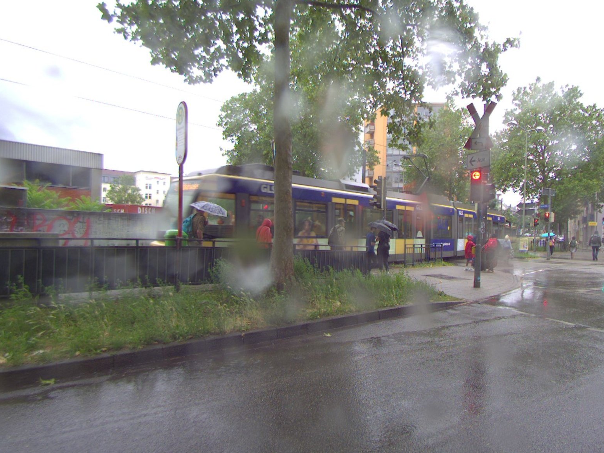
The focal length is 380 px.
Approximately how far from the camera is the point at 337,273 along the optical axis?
28.1ft

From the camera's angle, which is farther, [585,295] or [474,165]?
[474,165]

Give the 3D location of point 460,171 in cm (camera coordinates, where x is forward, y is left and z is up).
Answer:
(1054, -450, 149)

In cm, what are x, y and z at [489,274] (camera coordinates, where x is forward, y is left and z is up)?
(1252, -638, -156)

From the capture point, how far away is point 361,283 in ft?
26.4

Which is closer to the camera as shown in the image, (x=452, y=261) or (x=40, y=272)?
(x=40, y=272)

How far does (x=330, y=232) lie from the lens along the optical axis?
11007 millimetres

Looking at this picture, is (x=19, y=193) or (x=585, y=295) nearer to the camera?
(x=585, y=295)

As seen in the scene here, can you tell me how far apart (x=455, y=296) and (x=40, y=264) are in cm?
771

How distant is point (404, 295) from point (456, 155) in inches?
189

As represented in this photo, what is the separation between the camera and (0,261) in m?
5.92

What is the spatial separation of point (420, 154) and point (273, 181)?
47.9 metres

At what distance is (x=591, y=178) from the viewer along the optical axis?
31055 millimetres

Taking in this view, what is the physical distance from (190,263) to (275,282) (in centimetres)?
189

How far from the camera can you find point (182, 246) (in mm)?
7620

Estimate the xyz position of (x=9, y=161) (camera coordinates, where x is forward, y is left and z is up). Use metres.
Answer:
(19.37, 13.86, 2.98)

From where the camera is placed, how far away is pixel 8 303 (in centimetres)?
576

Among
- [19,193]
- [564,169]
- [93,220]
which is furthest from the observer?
[564,169]

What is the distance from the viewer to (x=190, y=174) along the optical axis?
10470mm

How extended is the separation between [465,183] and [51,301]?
979 centimetres

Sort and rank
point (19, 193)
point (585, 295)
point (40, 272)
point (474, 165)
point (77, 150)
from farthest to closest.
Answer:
point (77, 150) > point (19, 193) > point (474, 165) > point (585, 295) > point (40, 272)

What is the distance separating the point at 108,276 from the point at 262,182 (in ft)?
19.1

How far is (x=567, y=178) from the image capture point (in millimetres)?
32748
